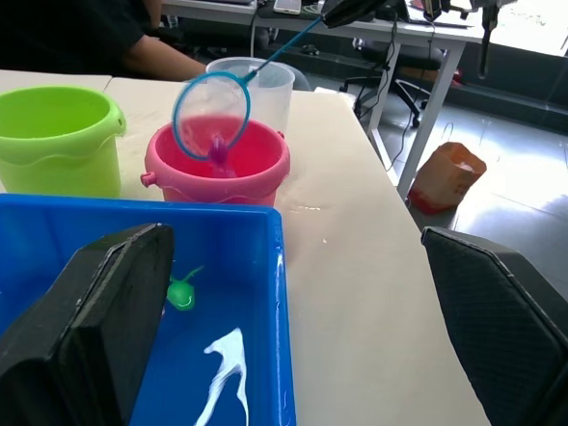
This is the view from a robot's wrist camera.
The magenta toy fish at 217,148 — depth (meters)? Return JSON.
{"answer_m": 0.292}
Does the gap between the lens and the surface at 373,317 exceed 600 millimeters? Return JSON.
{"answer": false}
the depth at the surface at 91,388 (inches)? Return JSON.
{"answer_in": 2.4}
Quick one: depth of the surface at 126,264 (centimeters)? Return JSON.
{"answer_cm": 7.0}
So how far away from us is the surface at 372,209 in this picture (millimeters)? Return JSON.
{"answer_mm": 394}
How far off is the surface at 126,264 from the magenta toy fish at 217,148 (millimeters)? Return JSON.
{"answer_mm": 232}
